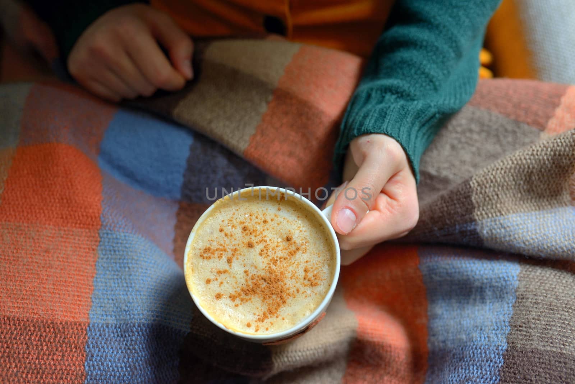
range to the coffee drink surface = 32.3 cm
range to the knitted sleeve cuff @ (x=390, y=124) = 37.1 cm
the spot at pixel (x=261, y=94)/the white ceramic mug farther from lens = the spot at pixel (x=261, y=94)
the white ceramic mug @ (x=305, y=320) → the coffee drink surface @ (x=260, y=262) length = 4.6 cm
est. distance the knitted sleeve cuff @ (x=390, y=124) to the spot at pixel (x=250, y=69) = 12.3 cm
lens-to-spot at pixel (x=250, y=69) distance = 41.8 cm
